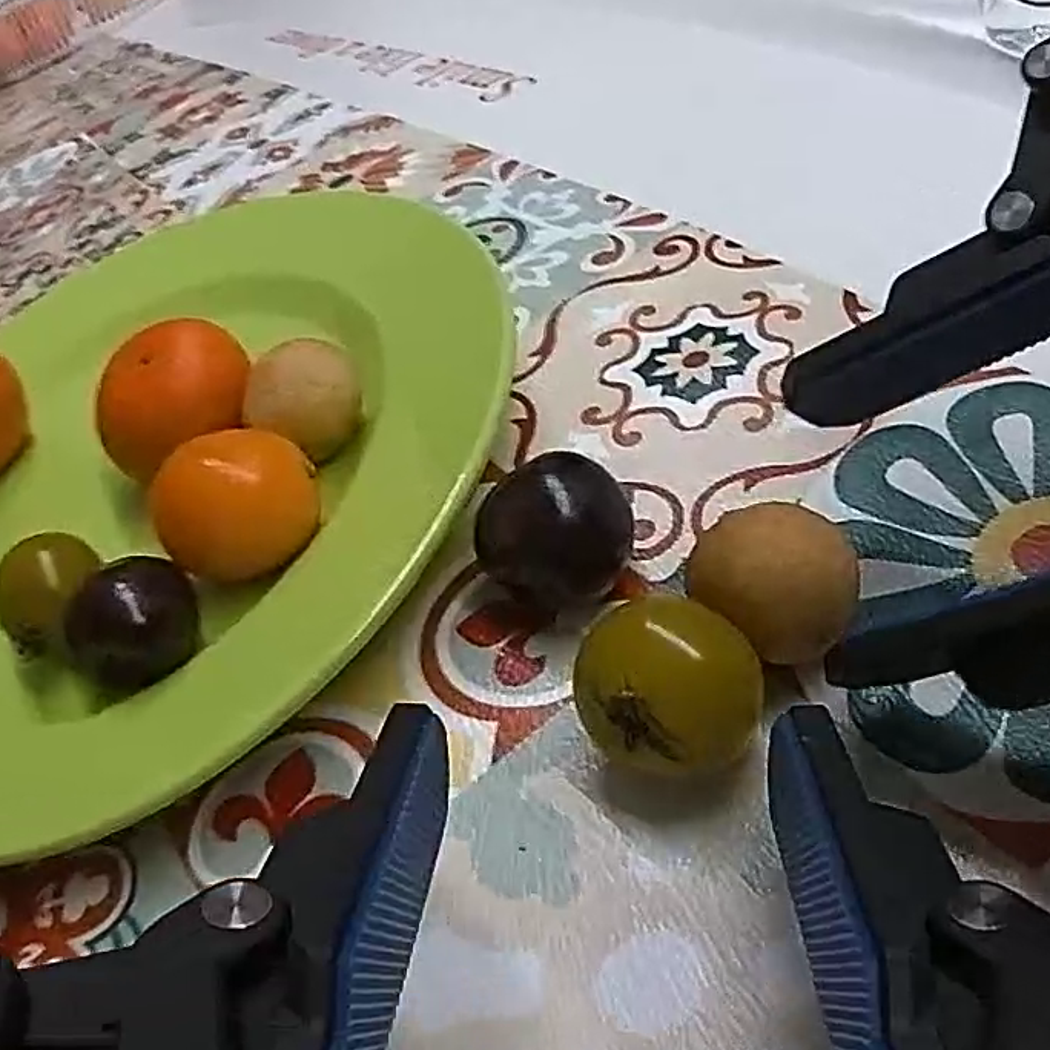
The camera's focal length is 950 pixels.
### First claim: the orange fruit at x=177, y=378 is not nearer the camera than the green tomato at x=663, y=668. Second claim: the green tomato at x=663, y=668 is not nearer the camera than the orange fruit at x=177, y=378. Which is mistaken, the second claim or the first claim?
The second claim

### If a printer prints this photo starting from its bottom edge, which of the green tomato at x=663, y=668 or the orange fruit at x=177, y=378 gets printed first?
The green tomato

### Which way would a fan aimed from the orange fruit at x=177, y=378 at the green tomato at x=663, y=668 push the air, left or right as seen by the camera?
Right

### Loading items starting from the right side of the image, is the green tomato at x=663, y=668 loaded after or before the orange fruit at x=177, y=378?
Before

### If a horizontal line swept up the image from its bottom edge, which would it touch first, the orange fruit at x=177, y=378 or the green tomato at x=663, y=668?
The green tomato

